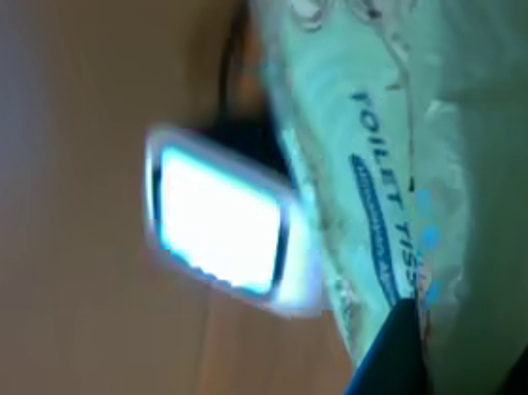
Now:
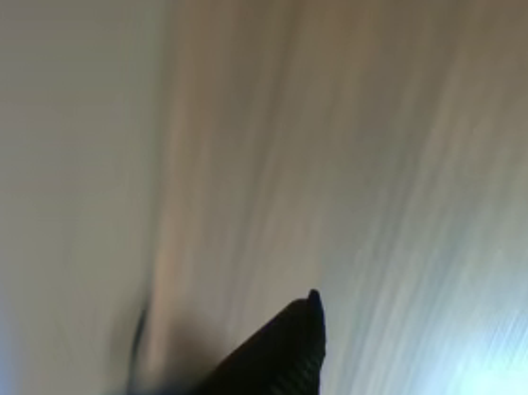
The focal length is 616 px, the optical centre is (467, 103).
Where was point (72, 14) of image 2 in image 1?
out of view
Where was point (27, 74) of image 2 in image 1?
out of view
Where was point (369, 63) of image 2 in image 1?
out of view
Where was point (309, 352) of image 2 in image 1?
on the gripper
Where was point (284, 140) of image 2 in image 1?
out of view
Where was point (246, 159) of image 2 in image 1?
out of view
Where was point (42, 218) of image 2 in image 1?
out of view
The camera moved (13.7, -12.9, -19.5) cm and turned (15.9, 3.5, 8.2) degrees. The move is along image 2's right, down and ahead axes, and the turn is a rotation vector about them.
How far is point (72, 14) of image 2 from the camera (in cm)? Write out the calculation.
Same point in image 1: out of view, so can't triangulate
Estimated depth ≈ 41.1 cm
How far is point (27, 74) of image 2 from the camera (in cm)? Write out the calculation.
Same point in image 1: out of view, so can't triangulate
Estimated depth ≈ 40.1 cm
